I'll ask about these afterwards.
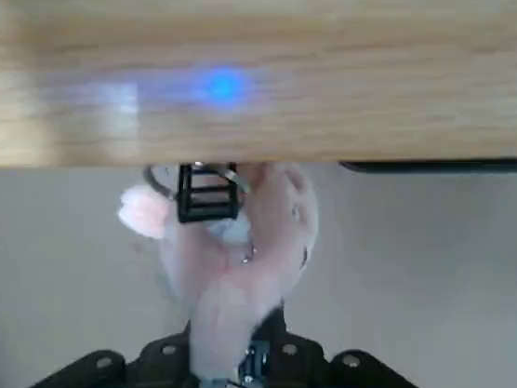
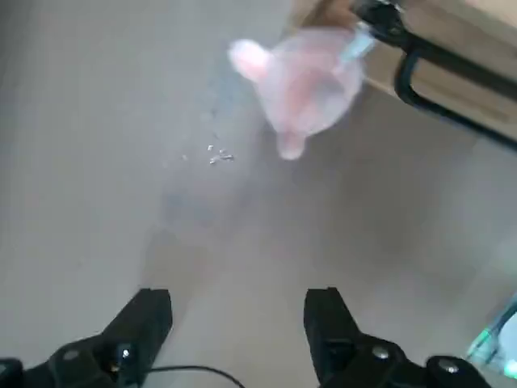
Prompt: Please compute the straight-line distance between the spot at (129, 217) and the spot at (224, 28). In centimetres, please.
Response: Roughly 31.8 cm

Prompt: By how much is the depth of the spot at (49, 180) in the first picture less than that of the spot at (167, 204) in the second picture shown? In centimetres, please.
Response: 8.8 cm

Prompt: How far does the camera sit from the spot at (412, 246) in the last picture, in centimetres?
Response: Roughly 52.0 cm

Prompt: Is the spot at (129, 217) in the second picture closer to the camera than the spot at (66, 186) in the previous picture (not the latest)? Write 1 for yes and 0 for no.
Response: 0

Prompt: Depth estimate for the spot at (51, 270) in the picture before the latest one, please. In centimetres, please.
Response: Roughly 45.6 cm

